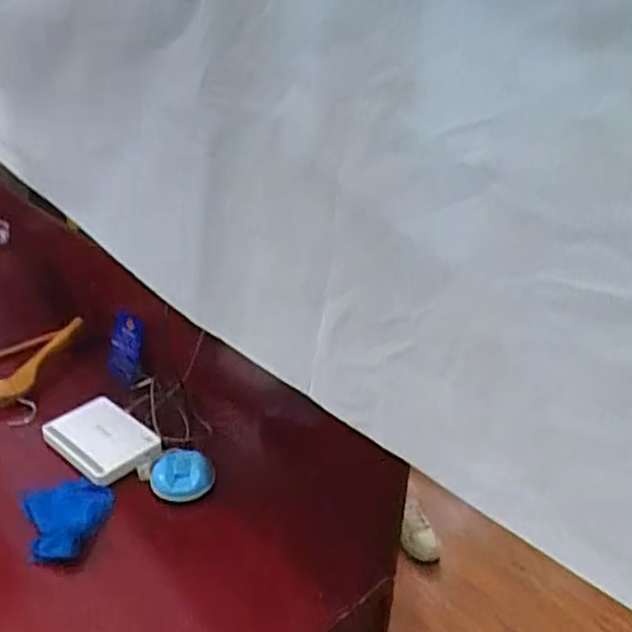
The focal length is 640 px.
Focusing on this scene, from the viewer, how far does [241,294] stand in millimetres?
1772

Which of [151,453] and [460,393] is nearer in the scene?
[460,393]

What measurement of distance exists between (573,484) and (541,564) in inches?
48.02

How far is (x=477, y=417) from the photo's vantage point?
2.130ft

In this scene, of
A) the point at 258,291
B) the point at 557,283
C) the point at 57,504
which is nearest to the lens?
the point at 557,283

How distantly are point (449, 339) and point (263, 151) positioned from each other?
549 mm

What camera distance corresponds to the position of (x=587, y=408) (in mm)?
574

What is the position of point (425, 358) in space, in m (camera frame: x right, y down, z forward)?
(0.114, 0.044, 0.668)

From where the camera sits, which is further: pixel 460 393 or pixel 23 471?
pixel 23 471

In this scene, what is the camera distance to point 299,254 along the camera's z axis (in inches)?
58.77

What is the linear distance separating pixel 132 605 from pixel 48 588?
0.208 metres

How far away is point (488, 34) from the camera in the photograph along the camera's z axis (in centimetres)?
59.2

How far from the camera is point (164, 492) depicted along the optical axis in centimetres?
114.7

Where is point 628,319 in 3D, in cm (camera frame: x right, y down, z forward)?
(26.3, 0.3, 54.1)

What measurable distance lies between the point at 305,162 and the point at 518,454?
0.593 meters

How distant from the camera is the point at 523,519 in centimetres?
64.3

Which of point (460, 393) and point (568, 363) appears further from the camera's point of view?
point (460, 393)

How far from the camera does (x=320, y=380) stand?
31.13 inches

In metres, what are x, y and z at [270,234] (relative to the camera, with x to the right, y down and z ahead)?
(-0.102, -0.184, 1.447)

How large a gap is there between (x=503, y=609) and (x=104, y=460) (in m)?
1.088

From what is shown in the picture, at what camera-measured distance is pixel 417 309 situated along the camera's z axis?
0.650m

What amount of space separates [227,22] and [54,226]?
3.960 ft

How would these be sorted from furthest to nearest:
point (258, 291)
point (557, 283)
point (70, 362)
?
1. point (258, 291)
2. point (70, 362)
3. point (557, 283)
